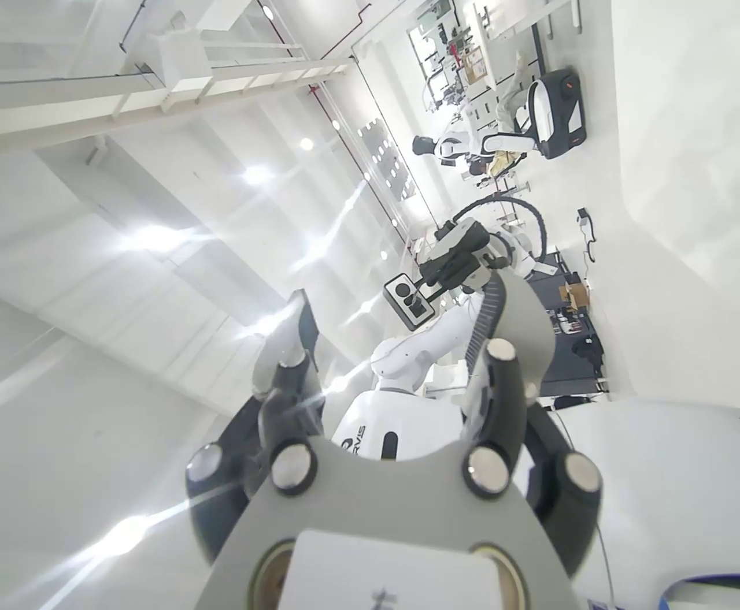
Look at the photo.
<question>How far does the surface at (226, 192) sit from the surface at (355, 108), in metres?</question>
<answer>4.55m</answer>
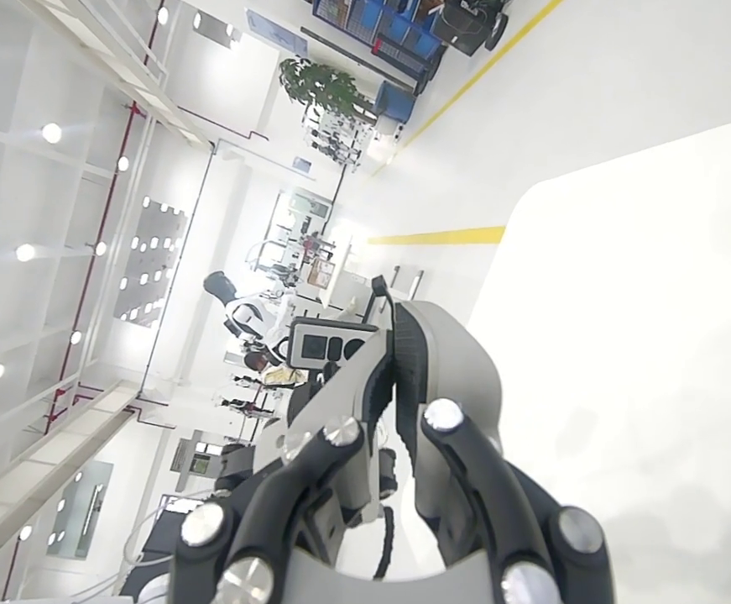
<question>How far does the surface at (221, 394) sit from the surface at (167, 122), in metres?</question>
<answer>4.97m</answer>
